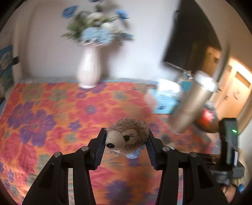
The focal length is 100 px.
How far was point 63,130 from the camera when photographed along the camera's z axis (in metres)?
0.18

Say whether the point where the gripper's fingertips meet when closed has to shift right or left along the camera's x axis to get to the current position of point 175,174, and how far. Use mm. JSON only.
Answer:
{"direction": "right", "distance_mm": 32}

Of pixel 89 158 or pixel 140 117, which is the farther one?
pixel 140 117

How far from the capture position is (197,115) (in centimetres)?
22.0

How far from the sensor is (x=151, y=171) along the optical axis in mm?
161

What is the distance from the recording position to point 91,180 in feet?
0.40

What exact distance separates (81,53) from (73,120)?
0.31 metres

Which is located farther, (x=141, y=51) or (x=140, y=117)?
(x=141, y=51)

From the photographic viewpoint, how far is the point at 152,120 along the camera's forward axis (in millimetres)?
290

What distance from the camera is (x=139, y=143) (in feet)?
0.31

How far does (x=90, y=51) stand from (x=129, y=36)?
206 millimetres

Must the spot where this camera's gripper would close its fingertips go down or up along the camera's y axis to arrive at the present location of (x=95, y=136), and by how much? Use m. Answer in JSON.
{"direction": "down", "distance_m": 0.033}

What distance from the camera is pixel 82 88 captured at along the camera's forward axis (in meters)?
0.33

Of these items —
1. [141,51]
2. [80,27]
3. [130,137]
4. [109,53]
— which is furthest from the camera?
[141,51]

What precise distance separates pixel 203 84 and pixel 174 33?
0.35 meters

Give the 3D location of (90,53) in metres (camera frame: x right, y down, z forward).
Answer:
(-0.115, -0.174, 0.274)

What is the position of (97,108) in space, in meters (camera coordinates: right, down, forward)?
(-0.077, 0.009, 0.270)

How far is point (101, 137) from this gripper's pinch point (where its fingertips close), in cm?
4.3

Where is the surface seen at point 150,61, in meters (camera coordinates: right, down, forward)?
(0.147, -0.258, 0.514)

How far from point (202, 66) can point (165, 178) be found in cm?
92.5

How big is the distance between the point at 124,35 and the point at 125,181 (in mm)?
495

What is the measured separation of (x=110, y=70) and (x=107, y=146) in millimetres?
437

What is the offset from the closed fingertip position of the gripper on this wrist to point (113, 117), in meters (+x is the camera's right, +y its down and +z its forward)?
(-0.031, -0.003, 0.131)

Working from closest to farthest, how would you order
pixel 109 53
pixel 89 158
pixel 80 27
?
pixel 89 158
pixel 80 27
pixel 109 53

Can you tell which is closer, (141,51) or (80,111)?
(80,111)

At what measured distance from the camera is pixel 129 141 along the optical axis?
0.306 feet

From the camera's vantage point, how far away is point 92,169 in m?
0.06
